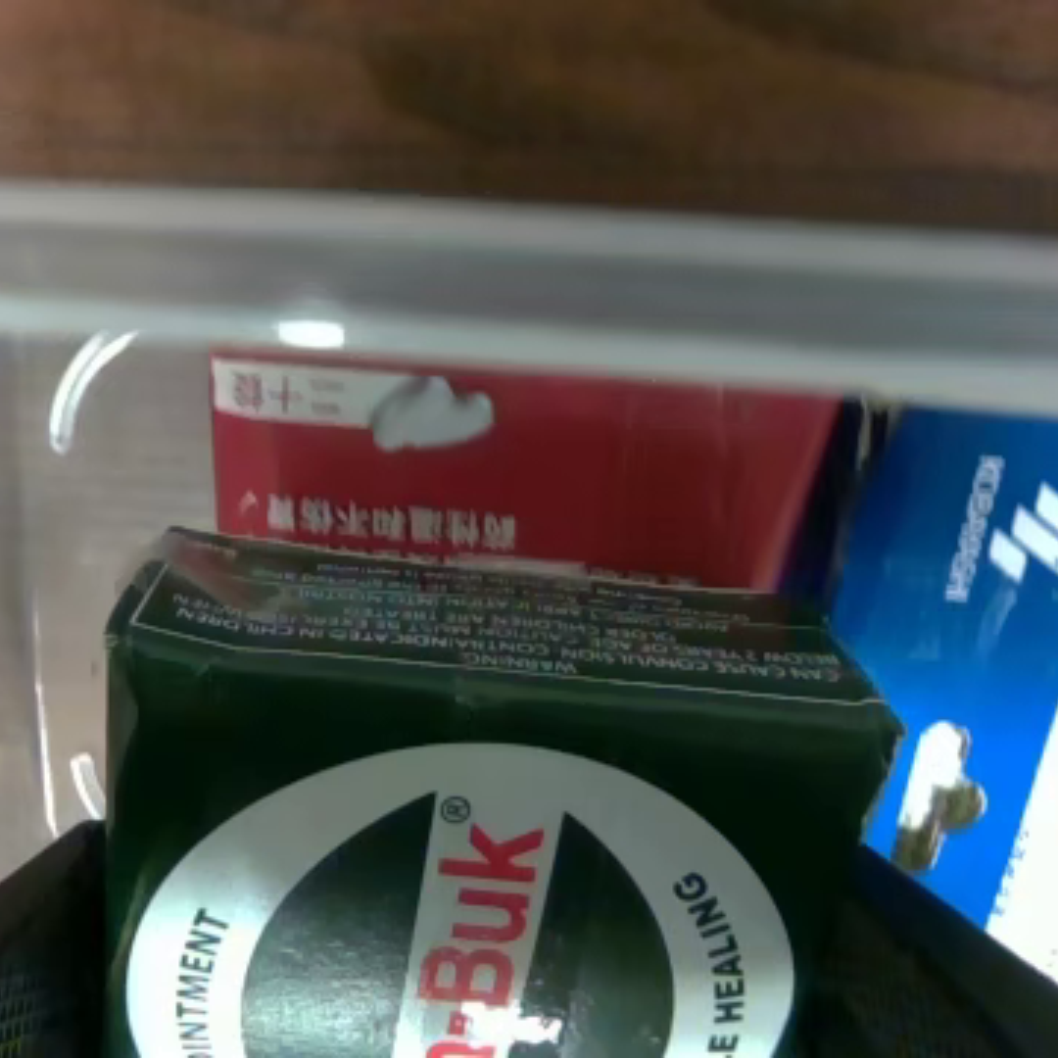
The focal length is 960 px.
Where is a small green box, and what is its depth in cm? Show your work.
Location: (495, 789)
Edges: (117, 793), (872, 801)
Size in the image = sqrt((872 - 117)**2 + (801 - 793)**2) = 755 px
True size ~ 5.6 cm
Distance from the camera = focal length * true size / size in the image = 960 * 5.6 / 755 = 7.1 cm
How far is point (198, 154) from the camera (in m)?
0.131
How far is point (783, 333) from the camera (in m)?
0.131
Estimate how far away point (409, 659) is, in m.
0.069
